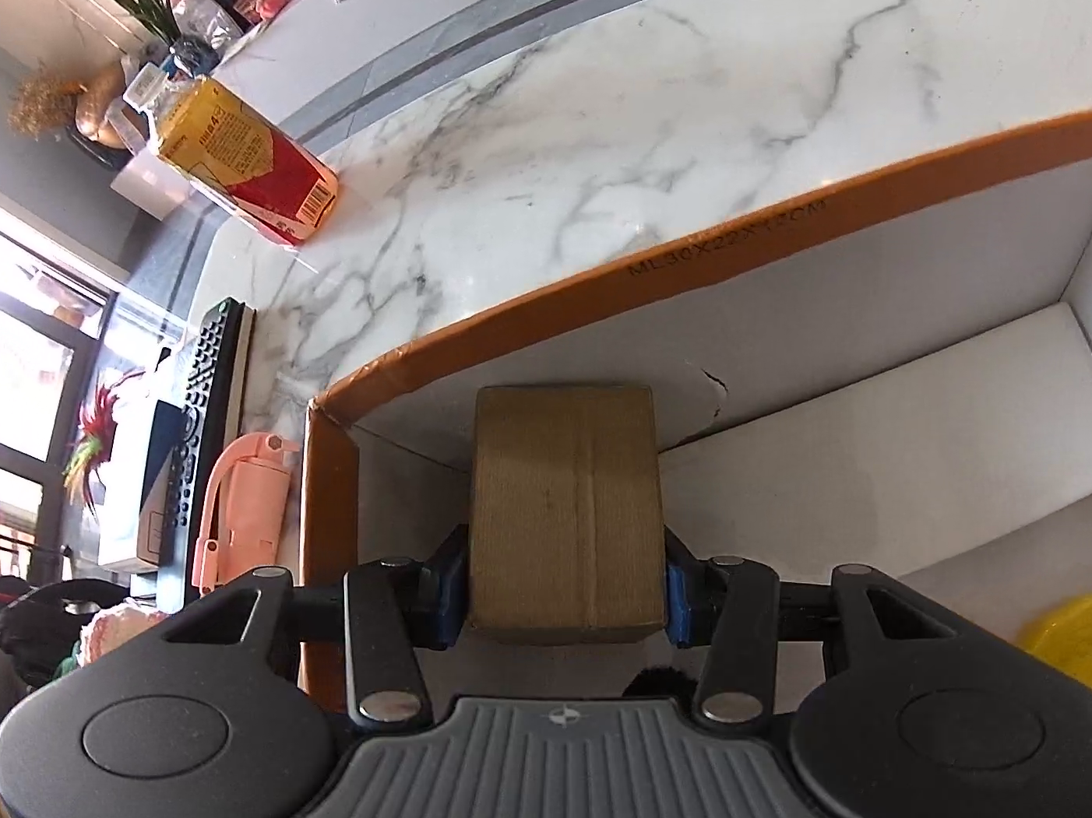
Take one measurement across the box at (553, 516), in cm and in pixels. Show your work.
Real size ≈ 4.0 cm
Edges: (471, 516), (661, 516)
Size in the image = 661 - 471 = 190 px
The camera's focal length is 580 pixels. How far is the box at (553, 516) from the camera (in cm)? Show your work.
Distance = focal length * real size / size in the image = 580 * 4.0 / 190 = 12.2 cm
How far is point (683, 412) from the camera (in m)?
0.159
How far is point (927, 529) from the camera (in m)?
0.157
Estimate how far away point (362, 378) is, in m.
0.128
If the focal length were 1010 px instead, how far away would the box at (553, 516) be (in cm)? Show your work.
Distance = focal length * real size / size in the image = 1010 * 4.0 / 190 = 21.3 cm
